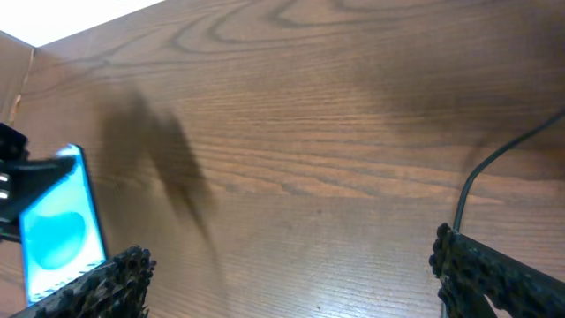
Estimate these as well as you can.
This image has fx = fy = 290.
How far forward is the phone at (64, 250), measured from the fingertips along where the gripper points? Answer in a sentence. To be level with the phone at (64, 250), the gripper must still advance 13.3 cm.
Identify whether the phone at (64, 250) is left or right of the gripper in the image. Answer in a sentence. The phone at (64, 250) lies to the gripper's left.
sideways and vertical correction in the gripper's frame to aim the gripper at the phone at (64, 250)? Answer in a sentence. The alignment correction needed for the phone at (64, 250) in the gripper's frame is 20.4 cm left and 11.9 cm down.
